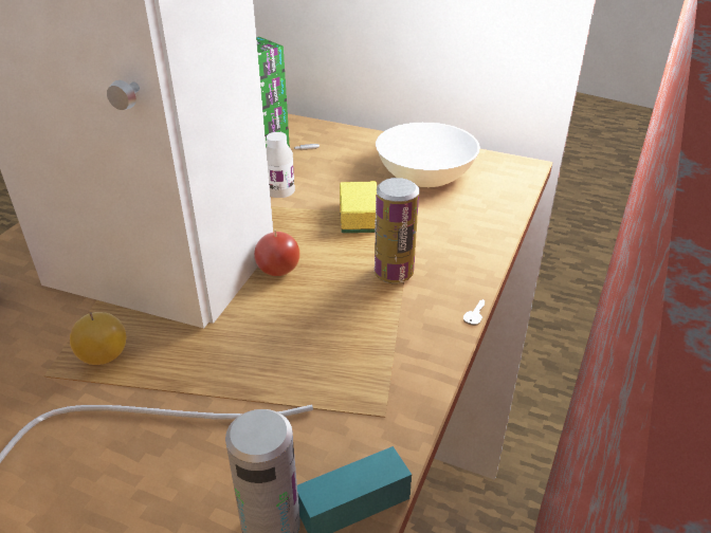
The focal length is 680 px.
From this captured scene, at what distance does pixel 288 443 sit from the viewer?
52.7cm

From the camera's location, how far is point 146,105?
0.652 meters

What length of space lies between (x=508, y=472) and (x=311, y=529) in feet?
4.269

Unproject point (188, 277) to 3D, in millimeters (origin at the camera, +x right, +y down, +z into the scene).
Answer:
(-193, 13, 775)

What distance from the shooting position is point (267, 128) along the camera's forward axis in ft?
3.703

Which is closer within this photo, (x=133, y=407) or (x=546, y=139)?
(x=133, y=407)

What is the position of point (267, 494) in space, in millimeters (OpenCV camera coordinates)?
(-71, 182, 539)

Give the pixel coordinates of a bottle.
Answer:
(279,165)

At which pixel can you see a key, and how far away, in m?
(474,315), 0.841 m

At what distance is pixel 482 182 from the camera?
1.109 m

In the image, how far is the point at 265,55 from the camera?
1.059 m

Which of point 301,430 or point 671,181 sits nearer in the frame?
point 671,181

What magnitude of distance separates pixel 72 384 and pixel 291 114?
0.739 m

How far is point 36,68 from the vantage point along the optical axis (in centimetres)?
67.3

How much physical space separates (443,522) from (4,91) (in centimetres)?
138.2

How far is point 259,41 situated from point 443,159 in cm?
36.0

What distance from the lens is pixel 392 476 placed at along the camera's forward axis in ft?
2.011

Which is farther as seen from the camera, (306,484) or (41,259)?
(41,259)

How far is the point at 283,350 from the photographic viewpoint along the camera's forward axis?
0.793m
